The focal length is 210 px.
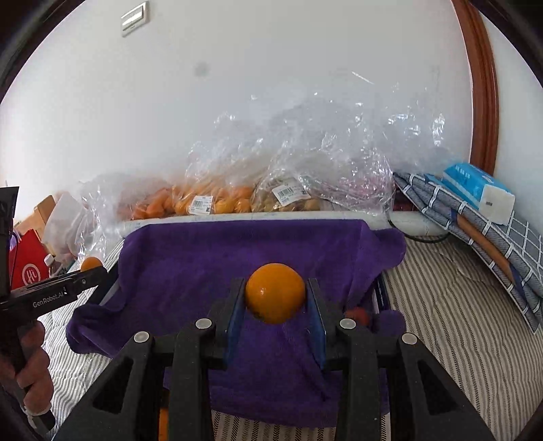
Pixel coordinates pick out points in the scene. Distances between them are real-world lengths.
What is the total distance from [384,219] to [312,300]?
0.661 ft

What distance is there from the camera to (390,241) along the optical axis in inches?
8.43

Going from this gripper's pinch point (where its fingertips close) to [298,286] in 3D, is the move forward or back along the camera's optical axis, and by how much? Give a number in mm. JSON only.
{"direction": "back", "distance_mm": 22}

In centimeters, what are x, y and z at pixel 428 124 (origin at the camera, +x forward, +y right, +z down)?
(14.8, 15.5, -10.8)

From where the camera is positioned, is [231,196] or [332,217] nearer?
[332,217]

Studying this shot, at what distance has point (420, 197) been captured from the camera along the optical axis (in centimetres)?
23.8

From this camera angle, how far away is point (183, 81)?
318 millimetres

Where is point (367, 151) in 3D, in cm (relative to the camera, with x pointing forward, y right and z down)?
(24.3, 12.2, -10.5)

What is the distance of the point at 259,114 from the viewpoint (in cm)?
34.4

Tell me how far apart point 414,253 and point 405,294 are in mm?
74

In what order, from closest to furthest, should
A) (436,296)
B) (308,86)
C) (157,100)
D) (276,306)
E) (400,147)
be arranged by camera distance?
(276,306) < (436,296) < (400,147) < (308,86) < (157,100)

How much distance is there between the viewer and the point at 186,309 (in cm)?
20.1

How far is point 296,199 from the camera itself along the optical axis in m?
0.312

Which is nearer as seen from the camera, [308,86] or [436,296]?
[436,296]

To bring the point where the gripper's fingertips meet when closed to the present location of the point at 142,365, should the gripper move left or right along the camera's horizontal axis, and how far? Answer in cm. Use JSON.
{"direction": "left", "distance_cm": 4.5}

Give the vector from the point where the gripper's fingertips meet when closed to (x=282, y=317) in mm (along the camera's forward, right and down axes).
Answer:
(-27, 3, 8)

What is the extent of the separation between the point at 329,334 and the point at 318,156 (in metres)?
0.291

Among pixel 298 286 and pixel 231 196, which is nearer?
pixel 298 286

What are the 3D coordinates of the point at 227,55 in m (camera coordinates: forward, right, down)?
(0.288, -0.091, -0.335)

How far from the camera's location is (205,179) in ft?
1.266

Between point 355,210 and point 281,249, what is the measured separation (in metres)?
0.109

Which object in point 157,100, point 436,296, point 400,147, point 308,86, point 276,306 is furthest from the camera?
point 157,100

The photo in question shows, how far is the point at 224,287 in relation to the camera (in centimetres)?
22.1

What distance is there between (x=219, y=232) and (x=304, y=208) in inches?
5.02

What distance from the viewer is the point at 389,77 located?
0.235 metres

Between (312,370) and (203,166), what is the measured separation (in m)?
0.384

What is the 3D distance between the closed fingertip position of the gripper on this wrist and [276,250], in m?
0.126
